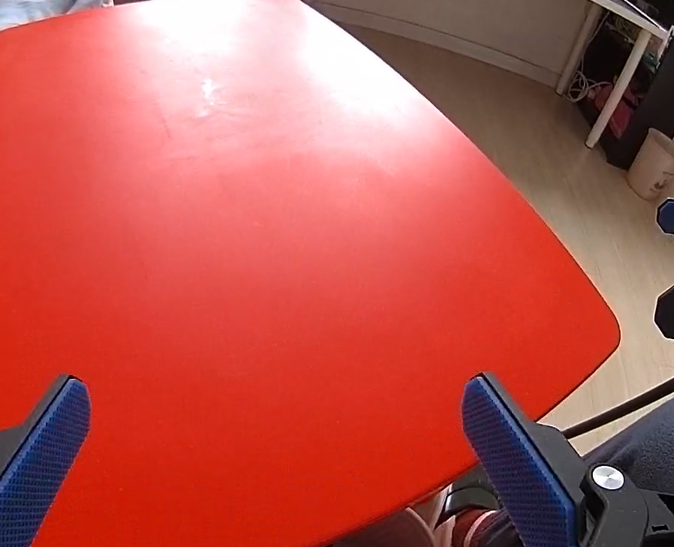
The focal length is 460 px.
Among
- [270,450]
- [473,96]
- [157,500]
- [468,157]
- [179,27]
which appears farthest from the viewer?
[473,96]

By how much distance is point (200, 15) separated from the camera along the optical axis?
0.578 metres

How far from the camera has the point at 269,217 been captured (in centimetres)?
34.4

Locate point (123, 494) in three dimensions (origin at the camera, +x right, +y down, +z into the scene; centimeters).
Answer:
(-10.5, 11.5, 19.9)

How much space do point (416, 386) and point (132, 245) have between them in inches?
8.38

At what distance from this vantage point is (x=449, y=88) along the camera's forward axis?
1.675 meters

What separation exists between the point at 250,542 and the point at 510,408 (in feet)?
0.548

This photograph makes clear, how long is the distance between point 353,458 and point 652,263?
1485 millimetres

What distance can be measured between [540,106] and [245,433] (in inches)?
78.64

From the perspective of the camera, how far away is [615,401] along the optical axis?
91.0 cm

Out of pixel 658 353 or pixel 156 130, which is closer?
pixel 156 130

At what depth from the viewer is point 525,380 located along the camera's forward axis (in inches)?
11.75

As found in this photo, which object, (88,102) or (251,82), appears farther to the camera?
(251,82)

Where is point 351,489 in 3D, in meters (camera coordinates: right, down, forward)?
(0.011, 0.116, 0.230)

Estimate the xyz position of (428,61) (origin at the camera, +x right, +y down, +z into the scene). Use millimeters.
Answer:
(409, -889, 1797)

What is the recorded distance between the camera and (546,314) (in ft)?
1.124

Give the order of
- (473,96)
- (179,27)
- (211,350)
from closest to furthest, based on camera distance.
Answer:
(211,350) → (179,27) → (473,96)

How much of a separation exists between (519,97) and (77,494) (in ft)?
6.688

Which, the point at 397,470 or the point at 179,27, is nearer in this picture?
the point at 397,470

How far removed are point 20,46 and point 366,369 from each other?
0.595 meters

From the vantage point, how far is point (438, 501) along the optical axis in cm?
67.9

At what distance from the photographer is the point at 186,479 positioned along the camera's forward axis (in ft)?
0.700

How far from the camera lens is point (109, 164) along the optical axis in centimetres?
34.6
